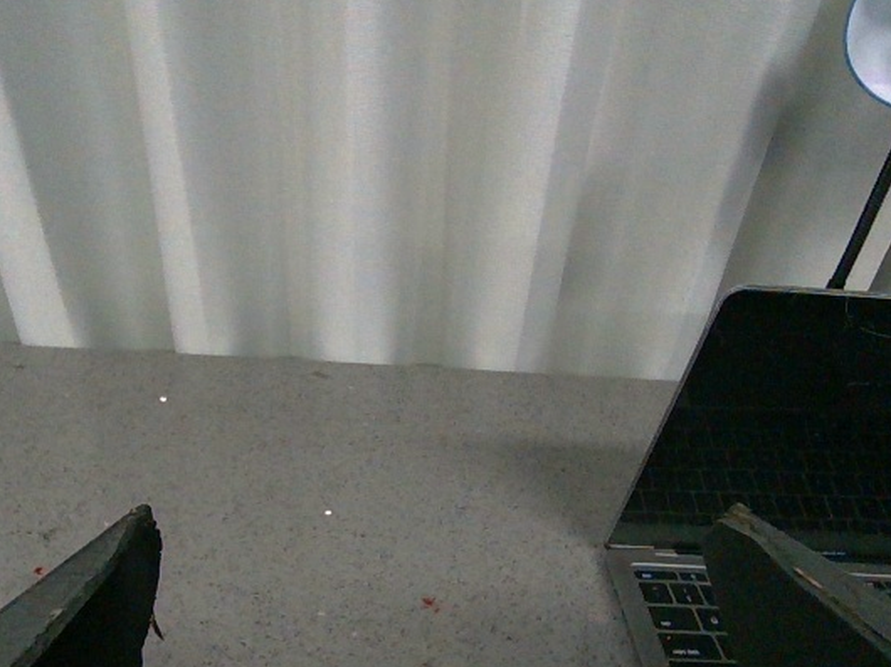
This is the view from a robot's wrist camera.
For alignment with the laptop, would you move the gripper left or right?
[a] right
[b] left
a
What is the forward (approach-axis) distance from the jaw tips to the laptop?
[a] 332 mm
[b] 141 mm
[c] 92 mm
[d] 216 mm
d
